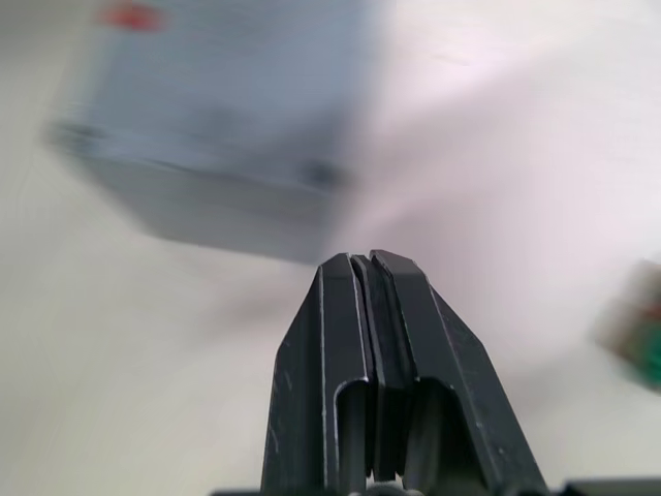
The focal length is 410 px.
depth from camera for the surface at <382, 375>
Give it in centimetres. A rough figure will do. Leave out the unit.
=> 6
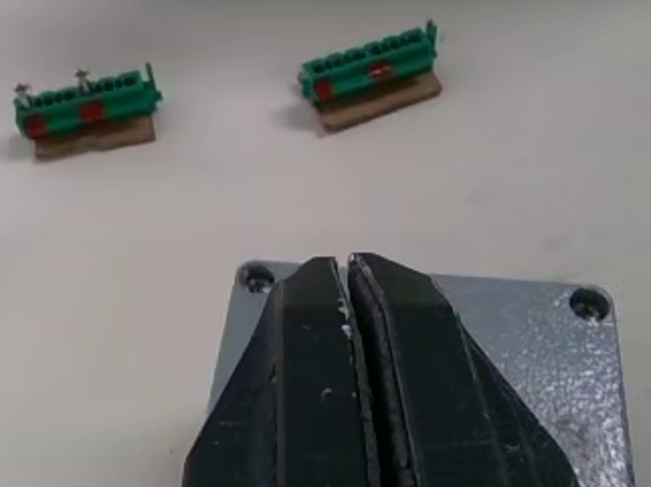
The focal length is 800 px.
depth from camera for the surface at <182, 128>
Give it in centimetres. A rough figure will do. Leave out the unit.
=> 27
